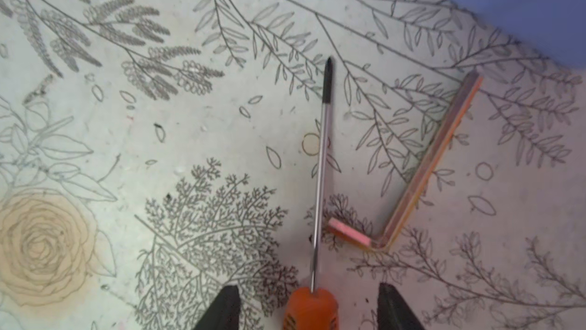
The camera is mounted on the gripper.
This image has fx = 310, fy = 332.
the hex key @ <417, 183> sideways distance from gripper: Right: 0.04 meters
